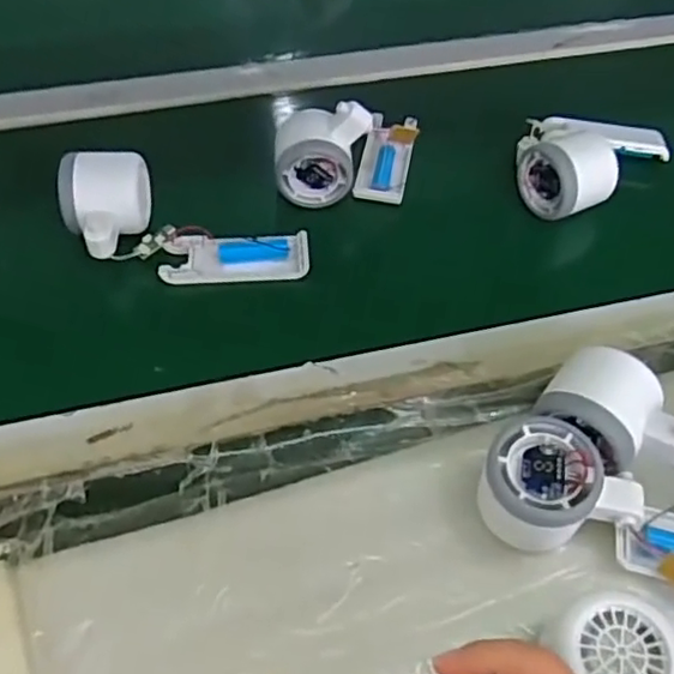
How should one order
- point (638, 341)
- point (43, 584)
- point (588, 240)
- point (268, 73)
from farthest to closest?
point (268, 73) > point (588, 240) > point (638, 341) > point (43, 584)

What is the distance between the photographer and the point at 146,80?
65.7 cm

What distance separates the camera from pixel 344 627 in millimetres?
370

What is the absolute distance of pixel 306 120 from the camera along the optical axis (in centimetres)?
54.8

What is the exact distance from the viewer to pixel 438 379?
1.534 ft

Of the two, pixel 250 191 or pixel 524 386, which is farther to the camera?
pixel 250 191

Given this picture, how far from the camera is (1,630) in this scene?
359mm

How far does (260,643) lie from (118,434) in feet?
0.502

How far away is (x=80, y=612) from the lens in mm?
369

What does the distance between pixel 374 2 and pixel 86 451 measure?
0.628 meters

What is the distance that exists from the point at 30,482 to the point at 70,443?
31 mm

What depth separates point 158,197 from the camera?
0.705 m

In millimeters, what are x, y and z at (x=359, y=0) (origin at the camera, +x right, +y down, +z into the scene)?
(25, -380, 822)

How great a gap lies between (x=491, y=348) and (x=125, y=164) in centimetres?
28.5

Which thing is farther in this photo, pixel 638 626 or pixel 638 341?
pixel 638 341

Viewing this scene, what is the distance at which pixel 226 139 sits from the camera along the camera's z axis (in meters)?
0.696

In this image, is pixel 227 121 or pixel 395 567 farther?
pixel 227 121

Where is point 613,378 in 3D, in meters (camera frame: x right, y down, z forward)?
(0.156, 0.023, 0.410)

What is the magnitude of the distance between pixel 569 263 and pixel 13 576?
1.504 ft

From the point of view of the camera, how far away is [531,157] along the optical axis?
0.558 metres

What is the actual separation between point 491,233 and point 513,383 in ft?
0.548

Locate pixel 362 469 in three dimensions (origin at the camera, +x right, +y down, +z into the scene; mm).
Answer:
(15, 77, 424)

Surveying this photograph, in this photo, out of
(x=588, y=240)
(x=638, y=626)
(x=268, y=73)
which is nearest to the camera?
(x=638, y=626)
